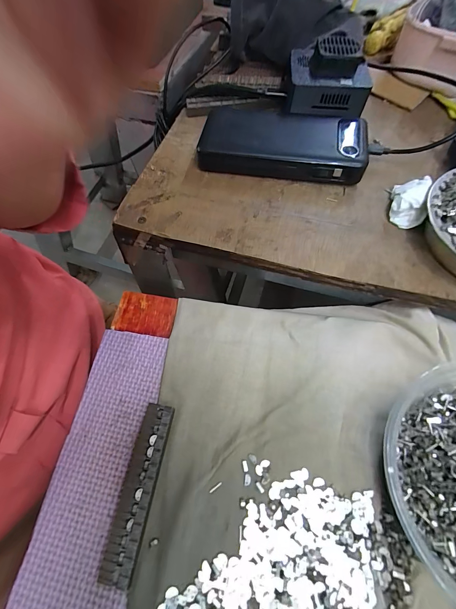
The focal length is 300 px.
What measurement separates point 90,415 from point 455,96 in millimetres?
480

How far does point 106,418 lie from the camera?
216mm

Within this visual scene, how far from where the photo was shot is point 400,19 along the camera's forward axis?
37.4cm

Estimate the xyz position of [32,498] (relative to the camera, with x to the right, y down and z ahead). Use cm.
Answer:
(-17.4, 17.1, 26.2)

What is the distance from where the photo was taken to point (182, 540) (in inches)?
7.23

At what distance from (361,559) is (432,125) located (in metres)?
0.392

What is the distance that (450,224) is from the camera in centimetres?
23.1

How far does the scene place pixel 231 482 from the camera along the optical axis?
0.650ft

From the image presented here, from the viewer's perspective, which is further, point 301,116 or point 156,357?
point 301,116

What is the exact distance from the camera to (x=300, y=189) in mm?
286

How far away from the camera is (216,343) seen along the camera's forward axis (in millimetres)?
242

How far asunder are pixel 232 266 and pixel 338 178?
0.412 ft

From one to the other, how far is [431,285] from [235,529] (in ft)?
0.715

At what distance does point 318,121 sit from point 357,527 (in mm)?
325

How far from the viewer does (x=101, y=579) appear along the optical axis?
0.169m

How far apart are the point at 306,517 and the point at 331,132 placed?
1.004 feet

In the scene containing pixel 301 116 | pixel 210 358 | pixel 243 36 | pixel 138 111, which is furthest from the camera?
pixel 138 111

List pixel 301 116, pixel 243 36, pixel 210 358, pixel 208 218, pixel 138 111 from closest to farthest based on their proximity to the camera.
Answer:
pixel 210 358 → pixel 208 218 → pixel 301 116 → pixel 243 36 → pixel 138 111

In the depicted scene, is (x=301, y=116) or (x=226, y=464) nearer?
(x=226, y=464)

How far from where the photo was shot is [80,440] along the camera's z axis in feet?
0.684

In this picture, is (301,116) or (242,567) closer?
(242,567)

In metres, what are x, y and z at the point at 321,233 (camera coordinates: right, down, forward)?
(0.078, -0.061, 0.262)

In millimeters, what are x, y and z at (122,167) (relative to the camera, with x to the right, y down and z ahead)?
(-405, -523, 1113)
